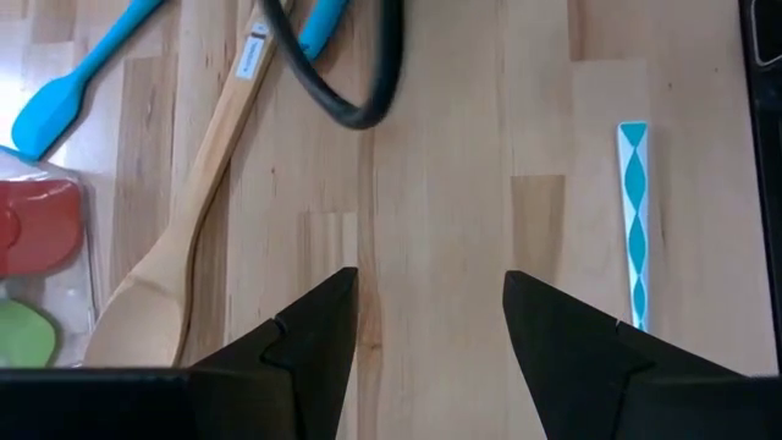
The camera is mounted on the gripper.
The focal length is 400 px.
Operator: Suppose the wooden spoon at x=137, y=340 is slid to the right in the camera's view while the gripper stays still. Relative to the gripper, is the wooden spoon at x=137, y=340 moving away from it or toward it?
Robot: Toward it
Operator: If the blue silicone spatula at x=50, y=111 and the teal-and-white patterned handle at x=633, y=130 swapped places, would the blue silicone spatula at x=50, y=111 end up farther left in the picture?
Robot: No
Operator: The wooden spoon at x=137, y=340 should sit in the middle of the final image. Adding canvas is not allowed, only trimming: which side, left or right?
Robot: Right
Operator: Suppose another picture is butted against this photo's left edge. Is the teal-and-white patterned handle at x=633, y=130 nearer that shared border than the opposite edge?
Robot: No
